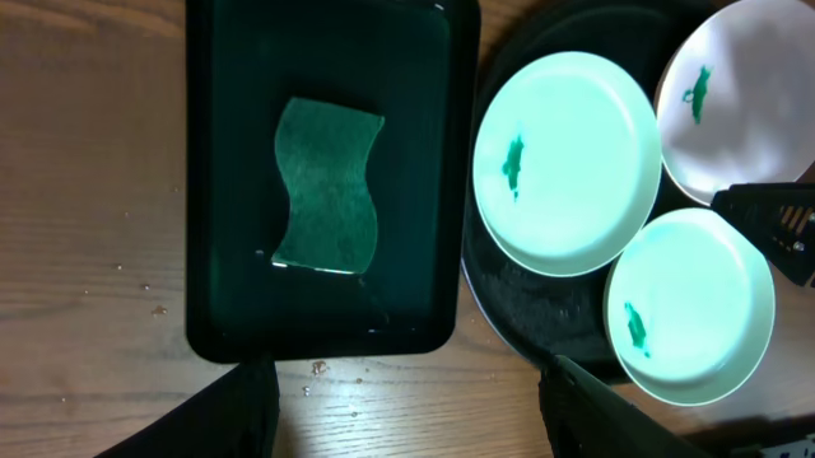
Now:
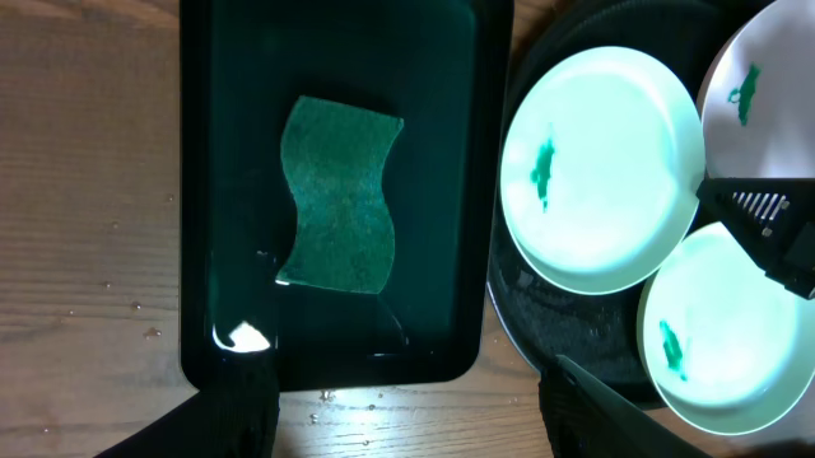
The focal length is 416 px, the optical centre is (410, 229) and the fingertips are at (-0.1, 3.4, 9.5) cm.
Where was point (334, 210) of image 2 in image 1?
[322, 198]
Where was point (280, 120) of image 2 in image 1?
[274, 118]
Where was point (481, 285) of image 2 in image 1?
[456, 266]
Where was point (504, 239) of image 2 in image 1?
[478, 227]
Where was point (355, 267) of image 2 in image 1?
[342, 250]
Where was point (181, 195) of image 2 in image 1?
[186, 184]
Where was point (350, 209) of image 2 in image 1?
[337, 197]
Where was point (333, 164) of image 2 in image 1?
[321, 157]
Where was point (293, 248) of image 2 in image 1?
[286, 232]
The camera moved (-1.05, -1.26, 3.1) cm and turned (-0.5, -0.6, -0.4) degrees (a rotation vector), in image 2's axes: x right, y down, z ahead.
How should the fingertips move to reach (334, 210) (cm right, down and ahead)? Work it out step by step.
Same point in image 1: (322, 198)
Lens distortion: small
Corrected for the turn = (322, 198) rotated by (0.5, 0.6, 0.4) degrees = (327, 194)
Disparity in y = 194 - 210 = -16 px
Pixels from centre = 194 - 229 = -35 px
Depth = (focal length * move down - pixels from centre * move ahead) / disparity = (416 * (-1.26) - (-35) * 3.1) / (-16) = (-524.16 - (-108.5)) / (-16) = -415.66 / (-16) = 26.0 cm
Right of the camera = (x - centre x) * depth / focal length = (334 - 410) * 26.0 / 416 = -4.8 cm
Down from the camera = (y - centre y) * depth / focal length = (210 - 229) * 26.0 / 416 = -1.2 cm
From the fingertips = (right, down, depth) - fingertips = (-4.8, -1.2, 26.0) - (-0.1, 3.4, 9.5) = (-4.7, -4.6, 16.5) cm
Is that point where the fingertips would close? no
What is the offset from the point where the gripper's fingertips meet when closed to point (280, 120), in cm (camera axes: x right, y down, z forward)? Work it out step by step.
Same point in image 1: (274, 118)
Lens distortion: small
Corrected for the turn = (274, 118) rotated by (0.5, 0.6, 0.4) degrees = (279, 114)
Disparity in y = 114 - 120 = -6 px, too small to triangulate
Depth by eye: about 26.5 cm
Right of the camera = (x - centre x) * depth / focal length = (280 - 410) * 26.5 / 416 = -8.3 cm
Down from the camera = (y - centre y) * depth / focal length = (120 - 229) * 26.5 / 416 = -6.9 cm
From the fingertips = (right, down, depth) - fingertips = (-8.3, -6.9, 26.5) - (-0.1, 3.4, 9.5) = (-8.2, -10.3, 17.0) cm
Is that point where the fingertips would close? no
